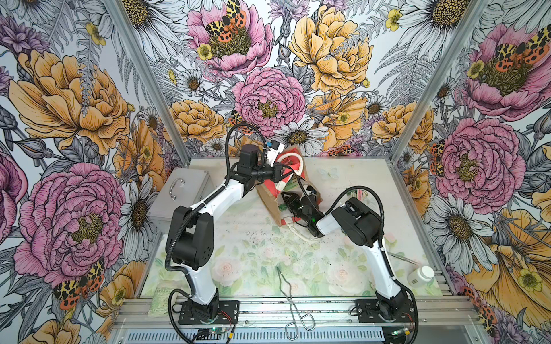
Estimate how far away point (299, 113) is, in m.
1.059
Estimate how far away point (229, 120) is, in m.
1.088
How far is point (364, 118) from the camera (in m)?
1.086
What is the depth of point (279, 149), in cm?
77.5
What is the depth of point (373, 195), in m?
0.617
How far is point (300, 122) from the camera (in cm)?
110.0
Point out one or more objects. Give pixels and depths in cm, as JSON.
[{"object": "silver aluminium case", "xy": [194, 185], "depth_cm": 91.4}]
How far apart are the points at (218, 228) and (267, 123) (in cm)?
56.0
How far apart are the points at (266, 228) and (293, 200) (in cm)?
17.6
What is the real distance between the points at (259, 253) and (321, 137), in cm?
67.1
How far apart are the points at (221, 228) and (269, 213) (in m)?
0.218
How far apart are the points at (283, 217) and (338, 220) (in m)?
0.379
